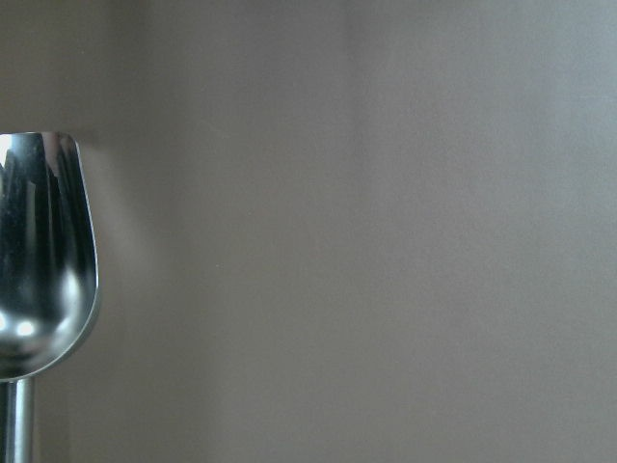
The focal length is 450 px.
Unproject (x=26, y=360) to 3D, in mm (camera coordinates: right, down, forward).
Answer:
(-159, 73, 249)

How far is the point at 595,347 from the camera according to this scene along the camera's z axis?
299 millimetres

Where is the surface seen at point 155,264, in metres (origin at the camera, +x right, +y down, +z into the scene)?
(-0.099, 0.022, 0.286)

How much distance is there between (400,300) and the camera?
0.29 meters

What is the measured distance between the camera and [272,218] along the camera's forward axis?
0.949 feet

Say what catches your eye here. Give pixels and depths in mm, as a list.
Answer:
- metal scoop [42, 261]: 263 mm

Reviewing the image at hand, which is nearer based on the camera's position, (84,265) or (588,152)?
(84,265)

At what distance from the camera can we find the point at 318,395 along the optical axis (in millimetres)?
291

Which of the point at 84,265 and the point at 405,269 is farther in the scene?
the point at 405,269

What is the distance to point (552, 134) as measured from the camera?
29.7 centimetres

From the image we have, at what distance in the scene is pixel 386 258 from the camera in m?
0.29

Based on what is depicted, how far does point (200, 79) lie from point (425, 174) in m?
0.16

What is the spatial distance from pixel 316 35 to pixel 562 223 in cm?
20.5

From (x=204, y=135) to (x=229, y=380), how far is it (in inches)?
6.26

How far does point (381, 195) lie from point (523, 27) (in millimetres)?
147

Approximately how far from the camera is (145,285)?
0.29 m

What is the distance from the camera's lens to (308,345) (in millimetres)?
290
